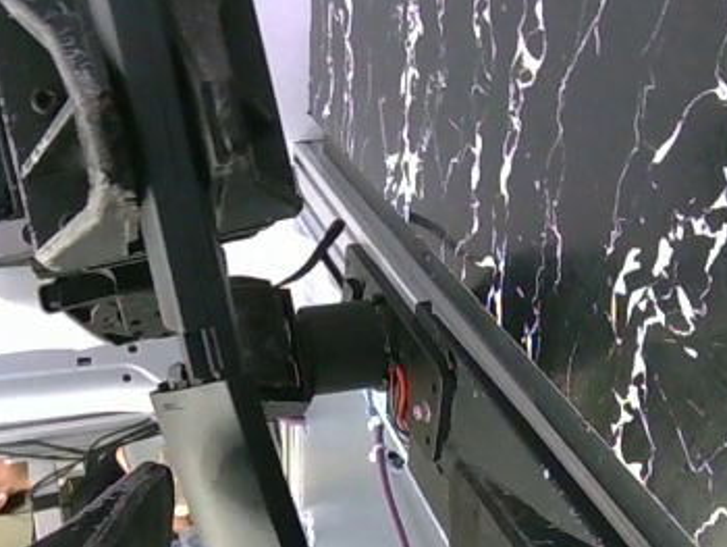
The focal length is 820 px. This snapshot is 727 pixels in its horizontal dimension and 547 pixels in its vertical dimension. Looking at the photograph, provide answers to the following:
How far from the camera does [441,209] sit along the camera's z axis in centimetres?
49.0

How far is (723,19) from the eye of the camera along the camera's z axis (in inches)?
10.46

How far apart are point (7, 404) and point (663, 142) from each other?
1.220 feet

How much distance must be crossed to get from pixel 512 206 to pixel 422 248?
0.125m

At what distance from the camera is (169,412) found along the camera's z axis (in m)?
0.150

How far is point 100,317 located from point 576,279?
207 millimetres

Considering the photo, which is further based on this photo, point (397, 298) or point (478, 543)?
point (397, 298)

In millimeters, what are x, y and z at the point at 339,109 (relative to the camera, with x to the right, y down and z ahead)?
(-20, -130, 673)

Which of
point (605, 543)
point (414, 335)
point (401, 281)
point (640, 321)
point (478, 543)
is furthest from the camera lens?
point (401, 281)

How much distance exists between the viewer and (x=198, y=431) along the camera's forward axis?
14.5 centimetres

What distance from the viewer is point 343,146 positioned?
67.1 centimetres

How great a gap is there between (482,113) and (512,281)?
88 mm

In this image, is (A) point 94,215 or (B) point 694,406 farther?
(B) point 694,406

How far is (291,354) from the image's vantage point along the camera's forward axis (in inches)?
20.85

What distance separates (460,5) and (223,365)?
34.6cm

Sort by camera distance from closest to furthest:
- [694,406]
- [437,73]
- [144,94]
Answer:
[144,94]
[694,406]
[437,73]

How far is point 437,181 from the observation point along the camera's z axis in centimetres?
49.3

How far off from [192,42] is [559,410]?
285mm

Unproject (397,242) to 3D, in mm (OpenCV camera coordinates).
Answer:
(23, -20, 568)

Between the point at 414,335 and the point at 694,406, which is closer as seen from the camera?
the point at 694,406

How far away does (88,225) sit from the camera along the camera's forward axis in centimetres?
15.6

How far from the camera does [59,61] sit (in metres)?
0.146

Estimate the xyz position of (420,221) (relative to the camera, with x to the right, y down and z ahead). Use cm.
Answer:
(3.6, -3.2, 52.5)
